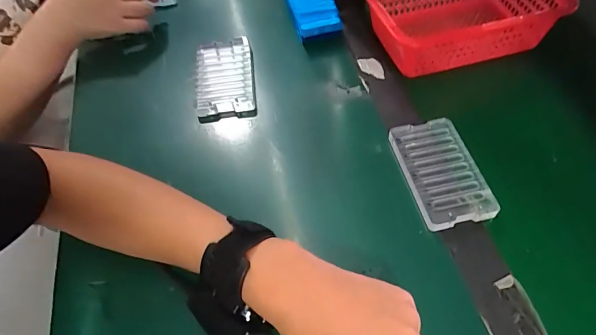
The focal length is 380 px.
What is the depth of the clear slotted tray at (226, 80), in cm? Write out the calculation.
Edges: (226, 41), (226, 117)
Physical size ≈ 9.1 cm
Apparent size = 117 - 41 = 76 px
Distance = focal length * physical size / apparent size = 380 * 9.1 / 76 = 45.5 cm
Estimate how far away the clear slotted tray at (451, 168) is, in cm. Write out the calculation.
Edges: (422, 123), (467, 222)
Physical size ≈ 10.8 cm
Apparent size = sqrt((467 - 422)^2 + (222 - 123)^2) = 109 px
Distance = focal length * physical size / apparent size = 380 * 10.8 / 109 = 37.7 cm
